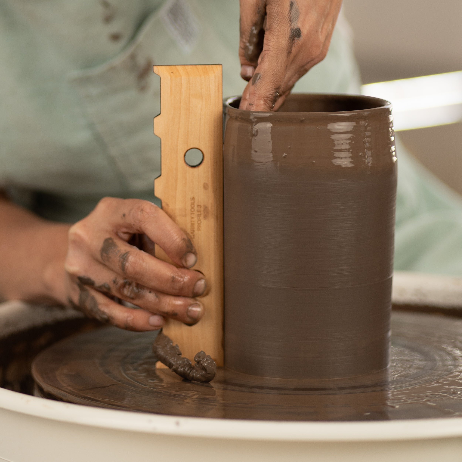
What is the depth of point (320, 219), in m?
1.13
